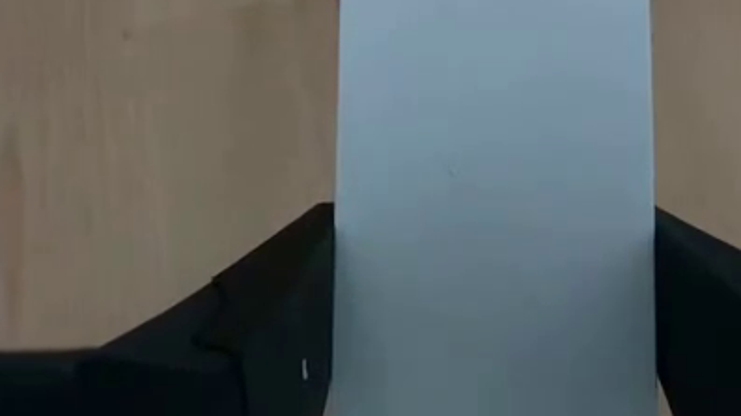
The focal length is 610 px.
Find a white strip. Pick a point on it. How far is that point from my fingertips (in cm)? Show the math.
Where the fingertips would meet: pixel (480, 232), depth ≈ 10.9 cm
White strip: pixel (495, 191), depth ≈ 9.2 cm
Ahead = object depth − fingertip depth = 9.2 − 10.9 = -1.7 cm
Right of the fingertips ≈ 0.1 cm
Down from the fingertips ≈ -0.9 cm
Distance = √(ahead² + right² + down²) = √((-1.7)² + 0.1² + (-0.9)²) = 1.9 cm
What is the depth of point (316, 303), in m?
0.08
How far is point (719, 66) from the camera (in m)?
0.14
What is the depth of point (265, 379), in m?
0.07
